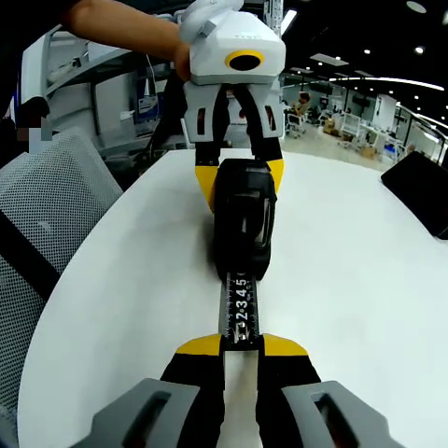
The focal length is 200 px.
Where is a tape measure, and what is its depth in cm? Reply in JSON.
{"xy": [243, 331], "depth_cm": 12.3}
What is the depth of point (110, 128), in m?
1.529
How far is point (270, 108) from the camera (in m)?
0.160
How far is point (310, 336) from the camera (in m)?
0.133
